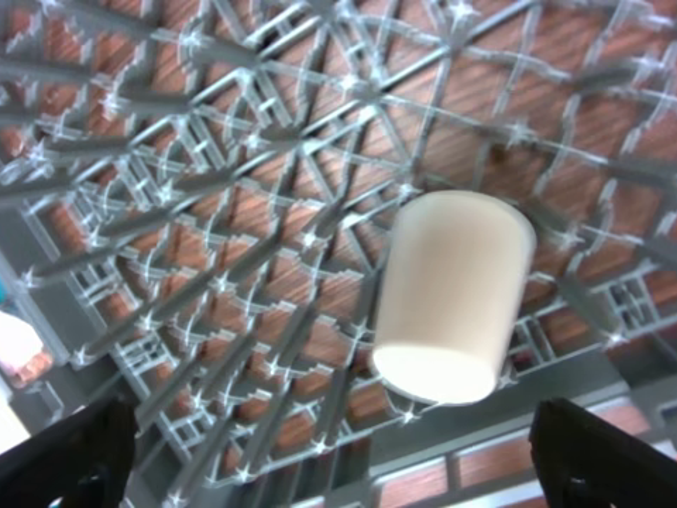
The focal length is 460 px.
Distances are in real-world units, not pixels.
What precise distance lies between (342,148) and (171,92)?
10.6cm

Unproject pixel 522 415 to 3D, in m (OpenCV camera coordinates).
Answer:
(0.109, 0.095, 0.271)

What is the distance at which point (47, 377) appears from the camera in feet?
0.95

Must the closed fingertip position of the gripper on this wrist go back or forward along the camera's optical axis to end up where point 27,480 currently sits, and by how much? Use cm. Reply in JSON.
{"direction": "back", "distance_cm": 3.2}

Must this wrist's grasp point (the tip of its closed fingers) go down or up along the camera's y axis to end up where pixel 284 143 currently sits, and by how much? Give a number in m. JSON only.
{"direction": "up", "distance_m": 0.101}

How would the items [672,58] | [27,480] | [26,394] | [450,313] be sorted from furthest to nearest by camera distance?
[26,394] > [672,58] > [450,313] > [27,480]

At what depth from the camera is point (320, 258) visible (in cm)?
30.4

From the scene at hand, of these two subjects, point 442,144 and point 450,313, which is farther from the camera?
point 442,144

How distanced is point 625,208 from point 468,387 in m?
0.16

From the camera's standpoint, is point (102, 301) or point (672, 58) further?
point (102, 301)

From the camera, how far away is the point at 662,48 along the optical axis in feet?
0.80

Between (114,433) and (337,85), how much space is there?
0.23m

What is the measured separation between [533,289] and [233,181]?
20.3cm

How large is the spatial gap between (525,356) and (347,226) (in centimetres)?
14.4

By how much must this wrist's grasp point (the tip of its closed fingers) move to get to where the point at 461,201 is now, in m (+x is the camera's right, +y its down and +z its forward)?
(0.057, -0.058, 0.111)

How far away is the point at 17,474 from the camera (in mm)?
61

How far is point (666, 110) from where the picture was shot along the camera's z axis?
0.820ft

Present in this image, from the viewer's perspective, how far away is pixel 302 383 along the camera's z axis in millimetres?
336

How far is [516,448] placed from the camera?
25.4 cm

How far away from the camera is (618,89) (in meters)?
0.25

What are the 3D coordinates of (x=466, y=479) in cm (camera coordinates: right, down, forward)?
(7.0, 12.4, 25.2)

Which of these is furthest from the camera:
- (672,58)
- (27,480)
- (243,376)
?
(243,376)

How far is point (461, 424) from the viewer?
0.965 ft

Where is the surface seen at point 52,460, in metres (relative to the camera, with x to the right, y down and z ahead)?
(-0.043, 0.031, 0.068)

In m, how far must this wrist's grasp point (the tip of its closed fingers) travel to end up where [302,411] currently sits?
0.27

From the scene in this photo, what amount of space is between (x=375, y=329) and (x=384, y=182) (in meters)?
0.11

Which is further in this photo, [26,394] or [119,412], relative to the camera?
[26,394]
